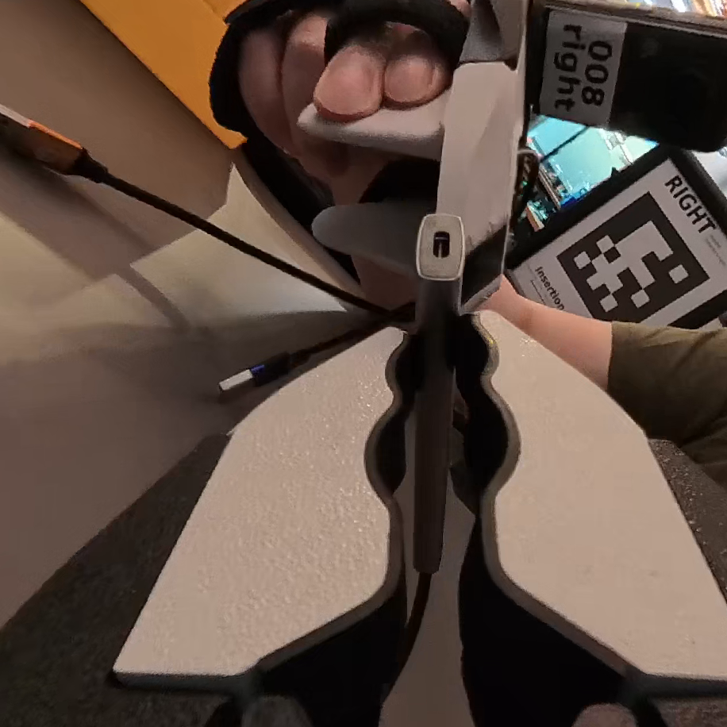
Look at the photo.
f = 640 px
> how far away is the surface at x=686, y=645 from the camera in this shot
6.2 cm
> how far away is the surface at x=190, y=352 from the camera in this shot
25.7 cm
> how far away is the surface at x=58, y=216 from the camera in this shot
24.2 cm
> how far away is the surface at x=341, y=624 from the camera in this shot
6.8 cm
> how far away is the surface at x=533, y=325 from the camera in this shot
47.8 cm
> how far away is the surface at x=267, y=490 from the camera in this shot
8.7 cm
